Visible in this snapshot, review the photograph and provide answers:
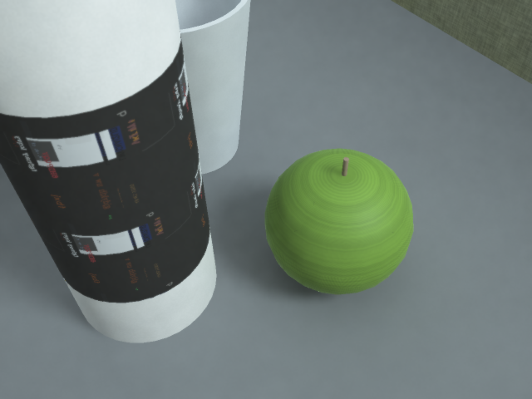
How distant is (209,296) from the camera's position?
0.949ft

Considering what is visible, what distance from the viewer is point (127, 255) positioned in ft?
0.724

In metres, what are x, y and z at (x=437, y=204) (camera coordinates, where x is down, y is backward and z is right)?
(0.003, -0.334, 0.105)

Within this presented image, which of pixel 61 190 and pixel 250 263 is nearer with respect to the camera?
pixel 61 190

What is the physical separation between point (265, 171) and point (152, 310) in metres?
0.132

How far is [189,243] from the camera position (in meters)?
0.242

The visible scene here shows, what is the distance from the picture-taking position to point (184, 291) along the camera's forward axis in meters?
0.260

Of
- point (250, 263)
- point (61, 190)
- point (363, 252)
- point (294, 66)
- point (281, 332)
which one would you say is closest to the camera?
point (61, 190)

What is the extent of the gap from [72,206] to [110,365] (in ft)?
0.359

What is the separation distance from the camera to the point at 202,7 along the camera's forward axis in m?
0.333

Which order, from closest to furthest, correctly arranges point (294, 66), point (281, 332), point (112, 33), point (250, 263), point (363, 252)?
1. point (112, 33)
2. point (363, 252)
3. point (281, 332)
4. point (250, 263)
5. point (294, 66)

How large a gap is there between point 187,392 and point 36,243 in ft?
0.434

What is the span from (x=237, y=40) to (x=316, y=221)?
0.109 metres

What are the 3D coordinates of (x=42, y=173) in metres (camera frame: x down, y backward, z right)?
(-0.009, -0.183, -0.075)

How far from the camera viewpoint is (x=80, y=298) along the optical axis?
0.257 m

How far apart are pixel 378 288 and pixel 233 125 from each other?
0.132 m

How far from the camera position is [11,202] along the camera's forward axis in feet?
1.117

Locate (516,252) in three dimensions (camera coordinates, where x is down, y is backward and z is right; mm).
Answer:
(30, -310, 143)

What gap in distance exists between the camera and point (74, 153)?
175 mm

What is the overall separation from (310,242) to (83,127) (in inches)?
4.70

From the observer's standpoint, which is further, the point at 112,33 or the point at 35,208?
the point at 35,208

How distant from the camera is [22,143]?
0.569 ft
